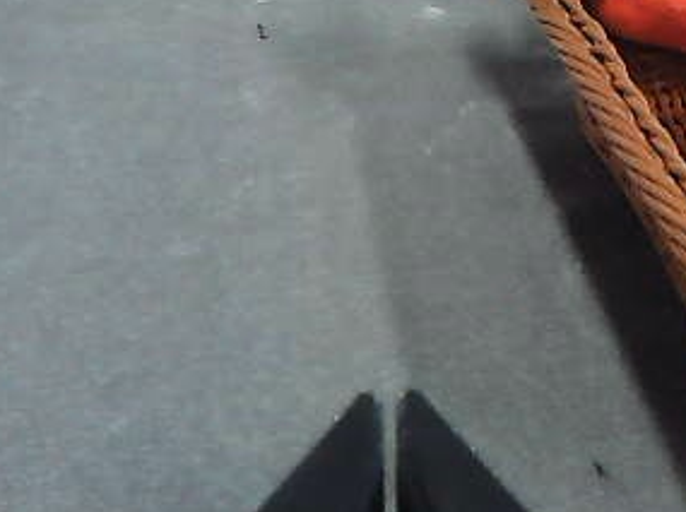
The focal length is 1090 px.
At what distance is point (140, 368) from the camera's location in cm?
31.6

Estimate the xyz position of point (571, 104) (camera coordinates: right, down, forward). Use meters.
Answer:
(0.092, -0.061, 0.431)

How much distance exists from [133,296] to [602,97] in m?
0.15

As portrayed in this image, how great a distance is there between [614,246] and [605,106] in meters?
0.07

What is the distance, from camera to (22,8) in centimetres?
51.0

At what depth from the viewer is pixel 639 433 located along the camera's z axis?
0.29 meters

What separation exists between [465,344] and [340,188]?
90mm

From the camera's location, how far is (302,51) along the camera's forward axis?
47.2 cm

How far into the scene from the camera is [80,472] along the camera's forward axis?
28.7cm

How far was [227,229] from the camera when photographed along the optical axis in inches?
14.51

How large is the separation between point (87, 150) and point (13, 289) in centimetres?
8.1

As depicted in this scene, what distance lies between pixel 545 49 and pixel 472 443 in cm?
23.2

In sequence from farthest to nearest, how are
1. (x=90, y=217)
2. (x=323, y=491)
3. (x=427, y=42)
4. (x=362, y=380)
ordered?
(x=427, y=42)
(x=90, y=217)
(x=362, y=380)
(x=323, y=491)

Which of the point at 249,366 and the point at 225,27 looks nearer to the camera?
the point at 249,366

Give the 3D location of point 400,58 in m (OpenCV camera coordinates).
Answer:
(0.025, -0.085, 0.465)

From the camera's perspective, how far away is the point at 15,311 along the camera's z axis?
13.29 inches

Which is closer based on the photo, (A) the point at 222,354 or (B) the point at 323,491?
(B) the point at 323,491

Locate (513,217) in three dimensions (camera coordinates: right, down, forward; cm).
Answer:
(5.8, -1.3, 37.0)

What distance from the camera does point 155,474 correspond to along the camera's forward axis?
11.25 inches

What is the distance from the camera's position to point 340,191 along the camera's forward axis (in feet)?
1.27

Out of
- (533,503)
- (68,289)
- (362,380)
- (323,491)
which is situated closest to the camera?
(323,491)

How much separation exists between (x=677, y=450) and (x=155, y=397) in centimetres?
14.0

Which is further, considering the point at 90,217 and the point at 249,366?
the point at 90,217
